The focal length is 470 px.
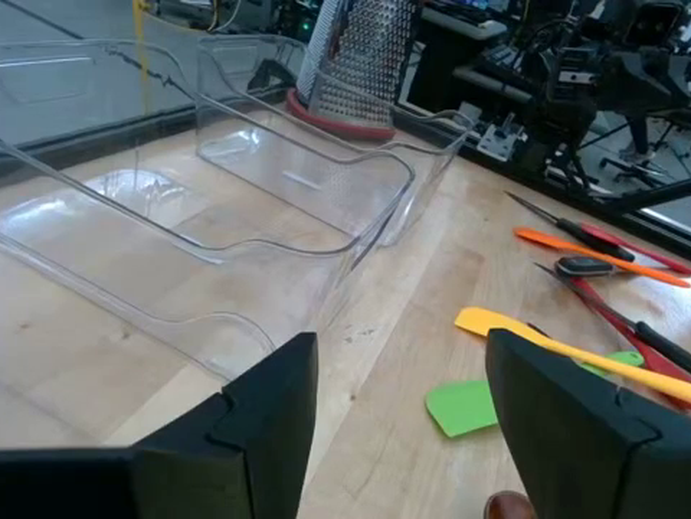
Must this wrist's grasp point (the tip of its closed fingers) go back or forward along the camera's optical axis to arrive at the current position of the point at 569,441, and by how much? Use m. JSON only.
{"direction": "back", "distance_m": 0.039}

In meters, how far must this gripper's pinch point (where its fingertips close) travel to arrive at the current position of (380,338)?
0.229

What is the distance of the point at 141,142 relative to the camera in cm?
45.6

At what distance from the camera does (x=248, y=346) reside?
0.956ft

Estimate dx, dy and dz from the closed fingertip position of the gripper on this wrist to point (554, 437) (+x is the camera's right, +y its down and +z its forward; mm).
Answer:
(22, 9, -35)

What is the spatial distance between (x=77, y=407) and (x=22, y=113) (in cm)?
22.1

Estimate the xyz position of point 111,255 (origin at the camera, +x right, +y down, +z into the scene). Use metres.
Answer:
(-0.160, -0.002, 0.321)

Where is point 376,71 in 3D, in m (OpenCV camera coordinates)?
(0.041, -0.245, 0.609)

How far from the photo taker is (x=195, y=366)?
26.8cm

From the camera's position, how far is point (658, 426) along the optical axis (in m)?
0.060

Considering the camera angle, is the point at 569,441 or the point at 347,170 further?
the point at 347,170

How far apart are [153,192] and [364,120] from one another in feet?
1.089

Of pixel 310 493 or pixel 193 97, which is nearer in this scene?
pixel 310 493

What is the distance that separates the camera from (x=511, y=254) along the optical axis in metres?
0.502

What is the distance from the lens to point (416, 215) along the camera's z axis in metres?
0.507

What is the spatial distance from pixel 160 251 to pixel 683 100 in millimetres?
499

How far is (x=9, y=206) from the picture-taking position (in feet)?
1.080

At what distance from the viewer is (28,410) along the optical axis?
22.0 centimetres

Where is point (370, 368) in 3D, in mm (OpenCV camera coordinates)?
(17, 72, 307)

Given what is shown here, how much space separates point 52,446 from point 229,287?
0.146 metres

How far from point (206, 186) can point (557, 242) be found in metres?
0.402

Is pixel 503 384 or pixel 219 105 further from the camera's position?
pixel 219 105

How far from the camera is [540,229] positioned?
58.2 cm

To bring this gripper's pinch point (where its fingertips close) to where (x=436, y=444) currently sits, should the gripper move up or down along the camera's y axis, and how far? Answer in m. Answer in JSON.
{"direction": "down", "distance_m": 0.089}

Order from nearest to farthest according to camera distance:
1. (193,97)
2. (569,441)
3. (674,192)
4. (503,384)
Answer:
(569,441), (503,384), (193,97), (674,192)

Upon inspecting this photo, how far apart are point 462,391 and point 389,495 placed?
97mm

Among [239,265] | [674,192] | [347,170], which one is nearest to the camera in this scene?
[239,265]
